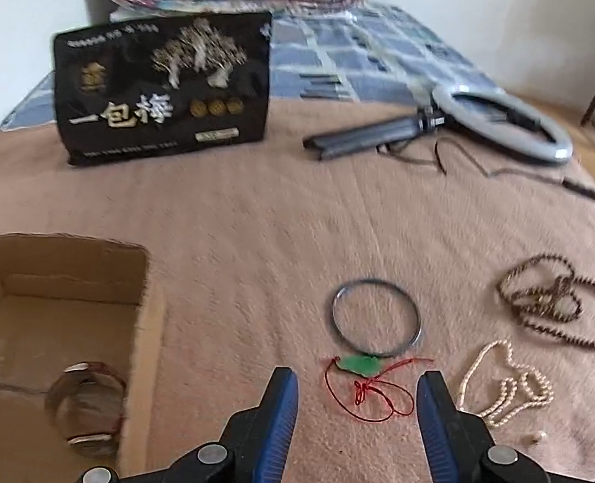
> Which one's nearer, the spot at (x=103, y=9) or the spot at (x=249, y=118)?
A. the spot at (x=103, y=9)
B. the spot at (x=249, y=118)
B
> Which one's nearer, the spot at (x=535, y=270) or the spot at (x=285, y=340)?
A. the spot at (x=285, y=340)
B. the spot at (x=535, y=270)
A
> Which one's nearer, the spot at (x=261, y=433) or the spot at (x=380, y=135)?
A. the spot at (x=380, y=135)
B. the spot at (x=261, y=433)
B
